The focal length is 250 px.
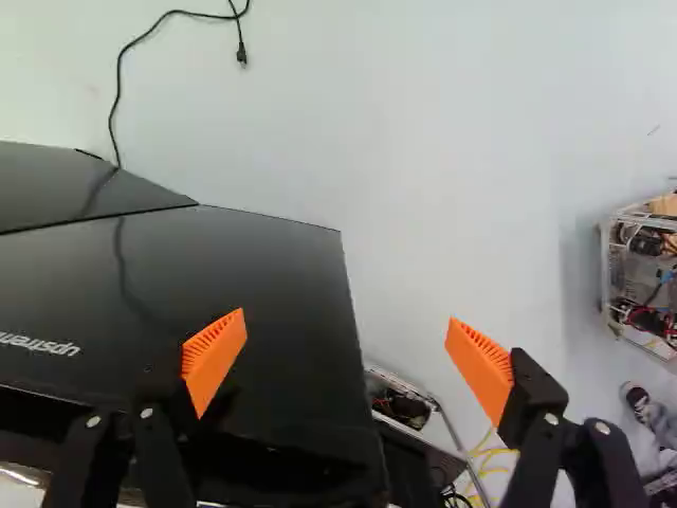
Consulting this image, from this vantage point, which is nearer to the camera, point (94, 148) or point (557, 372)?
point (94, 148)

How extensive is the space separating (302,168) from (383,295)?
55.5 cm

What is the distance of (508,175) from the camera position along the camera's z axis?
0.91 m

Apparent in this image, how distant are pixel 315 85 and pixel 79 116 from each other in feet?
2.41

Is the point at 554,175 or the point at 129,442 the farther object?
the point at 554,175

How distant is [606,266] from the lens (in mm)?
949

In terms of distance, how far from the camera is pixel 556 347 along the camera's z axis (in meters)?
1.15

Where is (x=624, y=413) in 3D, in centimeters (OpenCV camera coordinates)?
(150.6, 80.1, 131.1)

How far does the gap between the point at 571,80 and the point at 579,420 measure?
5.193 feet

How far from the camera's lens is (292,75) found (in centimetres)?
77.0

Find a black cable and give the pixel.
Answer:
[119, 89]

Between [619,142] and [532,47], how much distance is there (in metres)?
0.49

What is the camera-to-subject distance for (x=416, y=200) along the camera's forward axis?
0.91 m

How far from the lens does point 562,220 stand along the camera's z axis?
0.98 m

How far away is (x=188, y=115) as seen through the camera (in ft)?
2.56

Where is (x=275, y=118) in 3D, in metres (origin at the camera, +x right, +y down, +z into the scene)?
(-0.225, -0.465, 0.799)

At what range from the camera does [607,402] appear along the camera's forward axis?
1.27m
